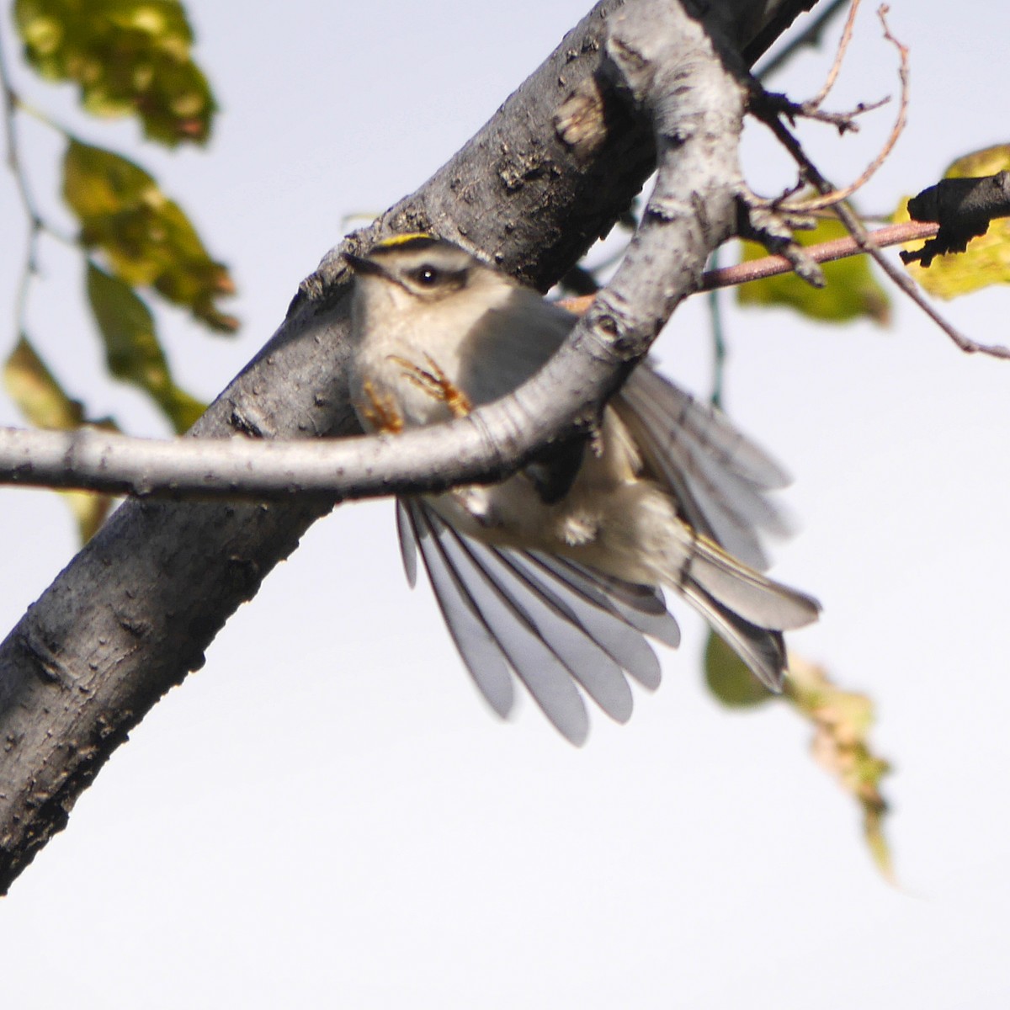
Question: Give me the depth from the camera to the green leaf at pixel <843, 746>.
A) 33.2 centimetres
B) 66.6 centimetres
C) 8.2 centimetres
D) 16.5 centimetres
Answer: A) 33.2 centimetres

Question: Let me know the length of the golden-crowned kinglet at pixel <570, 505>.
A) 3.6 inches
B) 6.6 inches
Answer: A) 3.6 inches

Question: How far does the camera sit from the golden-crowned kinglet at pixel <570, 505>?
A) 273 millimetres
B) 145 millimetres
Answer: A) 273 millimetres

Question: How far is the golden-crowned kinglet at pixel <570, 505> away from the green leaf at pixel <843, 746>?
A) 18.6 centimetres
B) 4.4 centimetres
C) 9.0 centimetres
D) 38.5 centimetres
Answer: C) 9.0 centimetres

